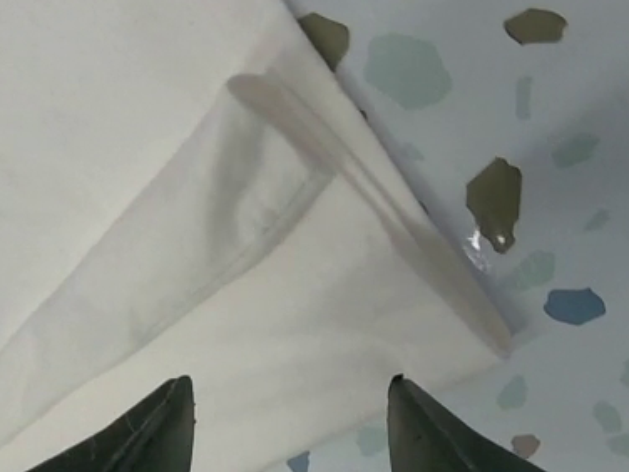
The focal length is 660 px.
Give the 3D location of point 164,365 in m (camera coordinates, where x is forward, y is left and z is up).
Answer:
(0.254, 0.059, -0.051)

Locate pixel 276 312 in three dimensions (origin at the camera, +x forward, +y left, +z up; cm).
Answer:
(22.3, 1.3, -2.6)

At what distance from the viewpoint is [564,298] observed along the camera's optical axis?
186mm

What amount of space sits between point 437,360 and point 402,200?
0.173ft

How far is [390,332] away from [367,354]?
1.3 centimetres

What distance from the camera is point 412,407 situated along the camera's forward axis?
0.12m

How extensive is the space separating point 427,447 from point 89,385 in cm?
21.1

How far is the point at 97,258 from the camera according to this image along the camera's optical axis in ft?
0.81

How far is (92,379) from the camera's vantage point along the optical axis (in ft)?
0.90

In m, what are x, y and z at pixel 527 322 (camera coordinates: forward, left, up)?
(0.192, -0.062, -0.025)

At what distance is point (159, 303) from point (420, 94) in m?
0.12

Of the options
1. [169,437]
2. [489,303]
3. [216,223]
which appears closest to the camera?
[169,437]

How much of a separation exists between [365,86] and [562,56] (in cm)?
5.0

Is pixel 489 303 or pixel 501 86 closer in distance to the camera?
pixel 501 86

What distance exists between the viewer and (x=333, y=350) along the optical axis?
22.0 cm

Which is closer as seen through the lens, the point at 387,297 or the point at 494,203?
the point at 494,203

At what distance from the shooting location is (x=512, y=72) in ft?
0.56

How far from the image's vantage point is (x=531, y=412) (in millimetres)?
203

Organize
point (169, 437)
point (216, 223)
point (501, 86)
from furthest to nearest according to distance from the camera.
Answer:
point (216, 223) > point (501, 86) > point (169, 437)

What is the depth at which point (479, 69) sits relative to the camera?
17.2 centimetres

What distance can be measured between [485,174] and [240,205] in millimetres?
75

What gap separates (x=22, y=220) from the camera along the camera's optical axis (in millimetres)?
253

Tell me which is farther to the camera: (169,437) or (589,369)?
(589,369)
